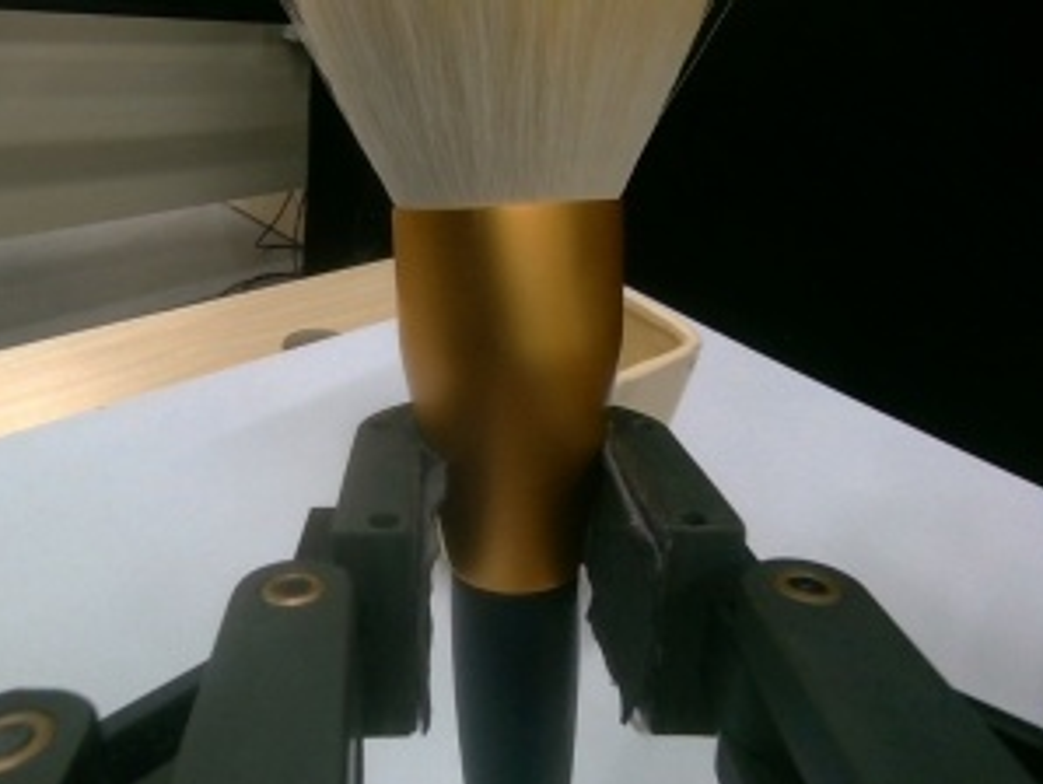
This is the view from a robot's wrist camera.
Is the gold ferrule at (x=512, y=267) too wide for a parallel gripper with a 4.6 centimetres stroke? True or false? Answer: false
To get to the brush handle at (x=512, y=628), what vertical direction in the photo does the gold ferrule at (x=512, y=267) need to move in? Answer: down
